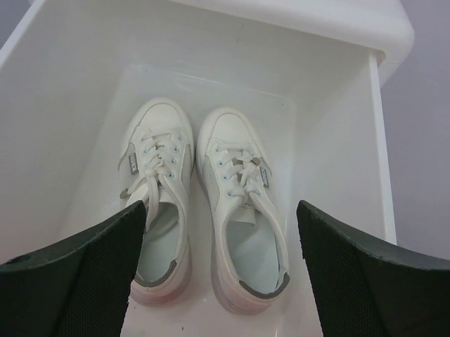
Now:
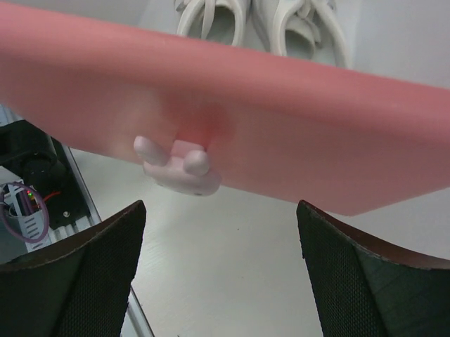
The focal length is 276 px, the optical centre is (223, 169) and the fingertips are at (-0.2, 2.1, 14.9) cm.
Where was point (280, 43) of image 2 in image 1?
[222, 245]
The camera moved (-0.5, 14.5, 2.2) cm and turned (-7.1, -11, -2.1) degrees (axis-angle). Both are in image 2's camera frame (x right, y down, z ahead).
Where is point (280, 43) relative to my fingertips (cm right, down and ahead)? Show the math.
In image 1: (222, 245)
Lens distortion: small
With the camera's turn undone = (222, 245) rotated by (7.1, 11, 2.1) degrees = (273, 211)
Parallax in y = 211 - 43 = 168 px
Pixels from centre = 211 - 169 = 42 px
Depth = (focal length * move down - pixels from centre * move ahead) / parallax = (276 * 14.5 - 42 * 2.2) / 168 = (4002 - 92.4) / 168 = 3909.6 / 168 = 23.3 cm
Right of the camera = (x - centre x) * depth / focal length = (280 - 223) * 23.3 / 276 = 4.8 cm
Down from the camera = (y - centre y) * depth / focal length = (43 - 169) * 23.3 / 276 = -10.6 cm
Offset = (right, down, depth) - fingertips = (4.8, -10.6, 23.3) - (-0.2, 2.1, 14.9) = (5.0, -12.7, 8.4) cm
Is that point where the fingertips would close? no
